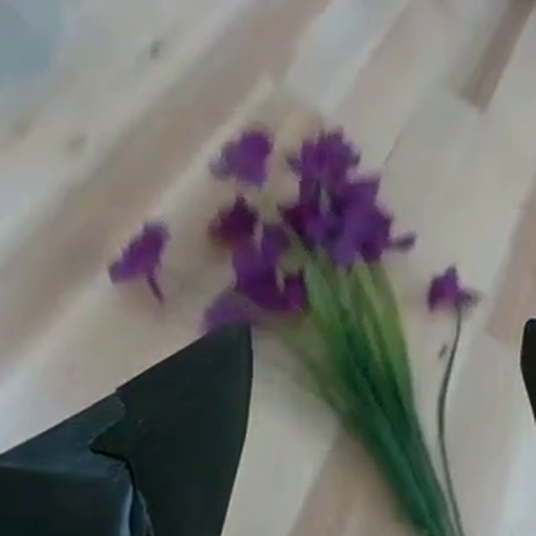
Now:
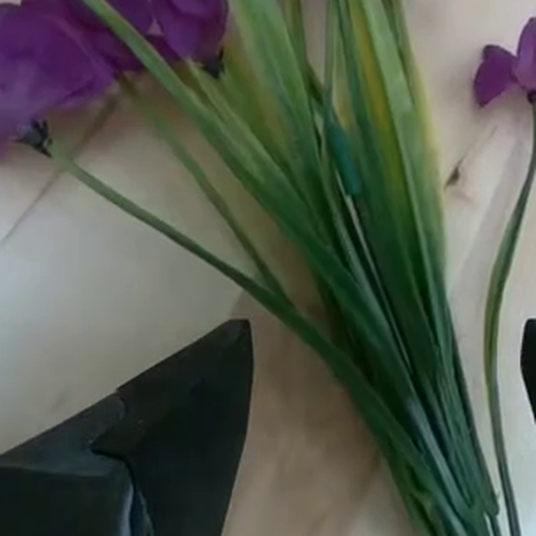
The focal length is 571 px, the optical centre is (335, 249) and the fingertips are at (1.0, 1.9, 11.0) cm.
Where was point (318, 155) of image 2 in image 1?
[347, 345]
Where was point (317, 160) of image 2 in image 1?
[347, 348]
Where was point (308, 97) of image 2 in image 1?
[339, 317]
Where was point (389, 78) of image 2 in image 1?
[378, 306]
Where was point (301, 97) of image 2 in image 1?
[336, 317]
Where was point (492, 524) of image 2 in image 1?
[449, 520]
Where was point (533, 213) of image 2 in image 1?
[463, 362]
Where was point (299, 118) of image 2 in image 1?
[336, 328]
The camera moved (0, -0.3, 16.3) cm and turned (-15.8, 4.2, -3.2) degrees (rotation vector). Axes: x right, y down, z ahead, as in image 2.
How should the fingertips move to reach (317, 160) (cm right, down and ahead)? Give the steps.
Same point in image 1: (347, 348)
Lens distortion: too large to triangulate
Depth ≈ 11.9 cm
Right of the camera = (x - centre x) × depth / focal length = (317 - 335) × 11.9 / 571 = -0.4 cm
Down from the camera = (y - centre y) × depth / focal length = (160 - 249) × 11.9 / 571 = -1.9 cm
From the fingertips = (right, down, depth) - fingertips = (-0.4, -1.9, 11.9) - (1.0, 1.9, 11.0) = (-1.4, -3.8, 0.9) cm
Between the fingers? no
